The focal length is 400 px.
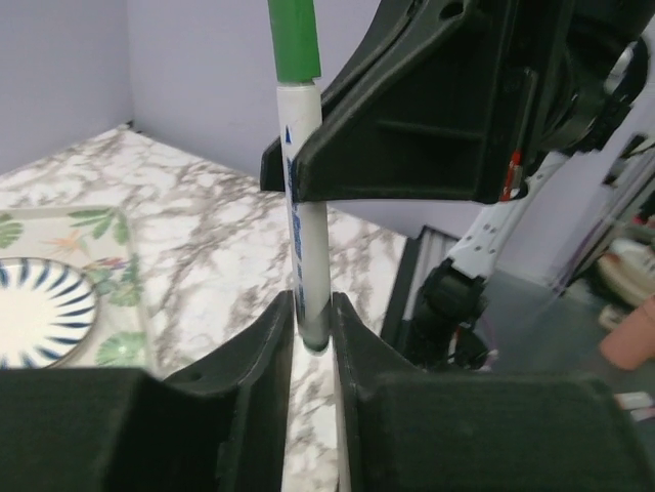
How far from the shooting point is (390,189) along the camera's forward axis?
0.453 feet

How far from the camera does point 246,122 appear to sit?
2.902 feet

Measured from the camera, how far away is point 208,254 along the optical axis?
0.67m

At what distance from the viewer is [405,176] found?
0.14 m

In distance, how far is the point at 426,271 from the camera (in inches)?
30.76

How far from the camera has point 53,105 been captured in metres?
0.75

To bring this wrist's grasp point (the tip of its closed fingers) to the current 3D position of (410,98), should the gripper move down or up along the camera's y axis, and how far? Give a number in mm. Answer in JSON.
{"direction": "up", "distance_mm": 70}

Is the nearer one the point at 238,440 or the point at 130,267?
the point at 238,440

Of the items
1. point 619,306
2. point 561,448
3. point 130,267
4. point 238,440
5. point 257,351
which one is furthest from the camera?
point 619,306

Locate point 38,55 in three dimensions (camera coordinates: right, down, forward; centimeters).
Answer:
(-50.4, -33.6, 68.4)

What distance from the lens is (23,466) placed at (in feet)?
0.10

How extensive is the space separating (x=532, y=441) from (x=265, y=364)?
6.2 cm

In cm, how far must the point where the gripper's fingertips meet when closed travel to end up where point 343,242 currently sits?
63.9

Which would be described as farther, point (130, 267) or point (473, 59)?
point (130, 267)

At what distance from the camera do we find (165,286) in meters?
0.59

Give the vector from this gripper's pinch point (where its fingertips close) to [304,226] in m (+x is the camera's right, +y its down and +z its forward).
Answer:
(-0.002, -0.026, -0.027)

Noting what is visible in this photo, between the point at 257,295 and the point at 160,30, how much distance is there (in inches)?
24.31

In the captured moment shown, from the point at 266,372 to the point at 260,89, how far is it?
0.84 meters

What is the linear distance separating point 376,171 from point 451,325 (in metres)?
0.51

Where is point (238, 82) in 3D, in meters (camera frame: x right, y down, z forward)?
(-0.192, -0.354, 0.840)

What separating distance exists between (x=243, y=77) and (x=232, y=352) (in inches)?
33.38

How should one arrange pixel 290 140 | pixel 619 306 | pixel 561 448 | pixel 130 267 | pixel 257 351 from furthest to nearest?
pixel 619 306 → pixel 130 267 → pixel 290 140 → pixel 257 351 → pixel 561 448

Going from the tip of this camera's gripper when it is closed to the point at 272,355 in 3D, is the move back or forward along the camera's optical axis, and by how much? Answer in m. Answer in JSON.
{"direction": "back", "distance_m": 0.058}

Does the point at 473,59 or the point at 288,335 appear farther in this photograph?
the point at 473,59

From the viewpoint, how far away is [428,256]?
821 mm

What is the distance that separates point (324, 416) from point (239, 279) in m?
0.26

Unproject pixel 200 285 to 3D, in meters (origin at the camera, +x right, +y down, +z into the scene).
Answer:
(-0.199, 0.053, 0.612)
